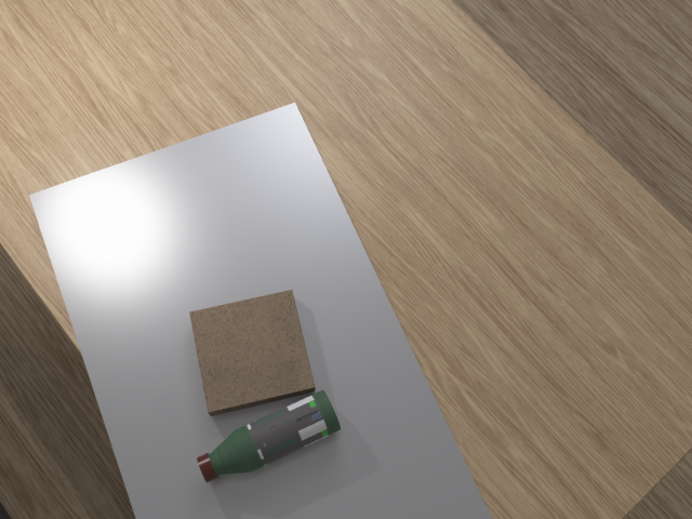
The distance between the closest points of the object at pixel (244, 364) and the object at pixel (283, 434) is 0.6 cm.
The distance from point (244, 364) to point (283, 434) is 9.6 cm.
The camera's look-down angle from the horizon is 70°.
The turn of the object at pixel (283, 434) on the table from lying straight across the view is 25°.
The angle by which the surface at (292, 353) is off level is 0°.
